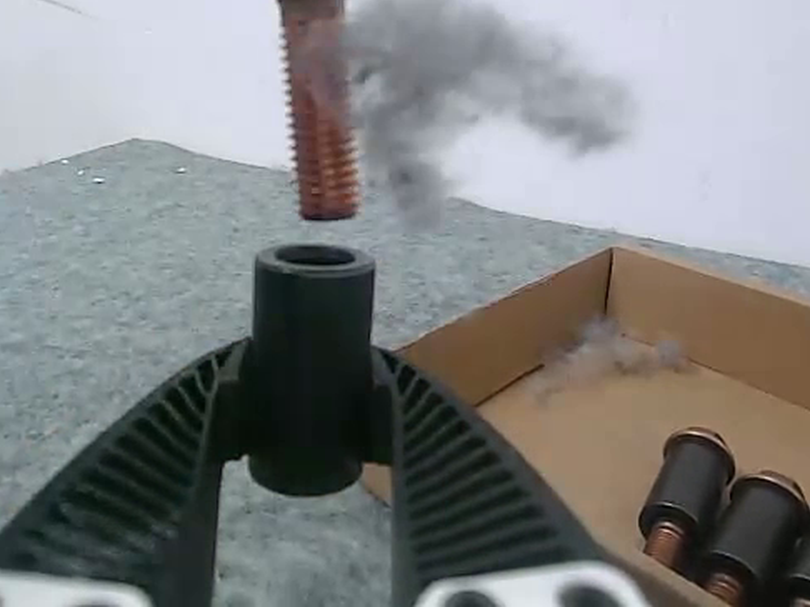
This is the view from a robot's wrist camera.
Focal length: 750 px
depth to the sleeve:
112mm
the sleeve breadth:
20mm
